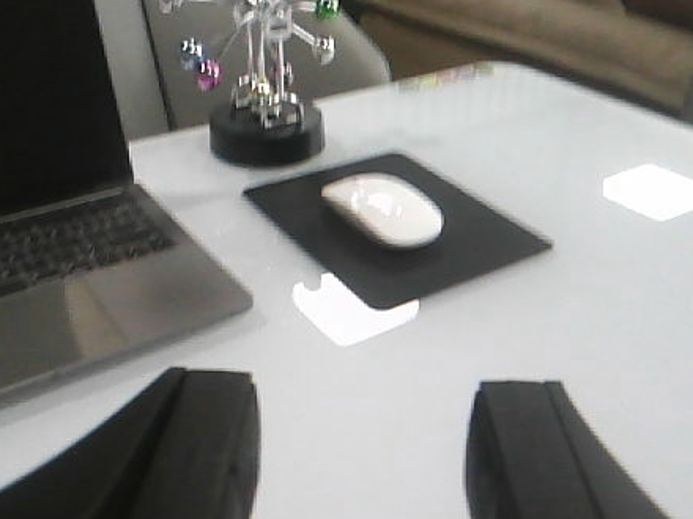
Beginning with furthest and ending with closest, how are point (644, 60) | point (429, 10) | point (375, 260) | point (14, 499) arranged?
point (429, 10) → point (644, 60) → point (375, 260) → point (14, 499)

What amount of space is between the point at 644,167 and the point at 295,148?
0.311 m

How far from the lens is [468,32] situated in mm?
1462

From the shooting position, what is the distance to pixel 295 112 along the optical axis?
69.8cm

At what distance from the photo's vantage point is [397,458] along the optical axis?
0.399 meters

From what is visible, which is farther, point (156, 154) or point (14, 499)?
point (156, 154)

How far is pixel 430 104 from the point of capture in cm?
81.5

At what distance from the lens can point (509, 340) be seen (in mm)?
479

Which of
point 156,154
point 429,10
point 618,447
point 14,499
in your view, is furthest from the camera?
point 429,10

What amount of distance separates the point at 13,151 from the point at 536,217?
39.8 centimetres

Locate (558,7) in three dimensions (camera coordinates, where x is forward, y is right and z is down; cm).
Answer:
(138.3, 38.2, -45.6)

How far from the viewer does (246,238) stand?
1.904 ft

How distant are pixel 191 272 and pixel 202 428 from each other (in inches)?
16.88

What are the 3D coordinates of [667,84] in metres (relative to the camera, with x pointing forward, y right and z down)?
(1.192, 0.499, -0.273)

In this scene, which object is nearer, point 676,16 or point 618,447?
point 618,447

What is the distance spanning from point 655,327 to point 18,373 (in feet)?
1.256

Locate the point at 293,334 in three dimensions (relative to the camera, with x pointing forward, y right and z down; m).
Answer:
(0.483, -0.033, 0.047)

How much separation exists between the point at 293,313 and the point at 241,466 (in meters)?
0.400

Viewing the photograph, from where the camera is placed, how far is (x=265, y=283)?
0.529m

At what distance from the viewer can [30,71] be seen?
0.568 meters

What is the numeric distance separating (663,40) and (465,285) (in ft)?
2.972

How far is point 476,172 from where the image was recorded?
675mm

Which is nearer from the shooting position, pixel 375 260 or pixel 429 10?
pixel 375 260
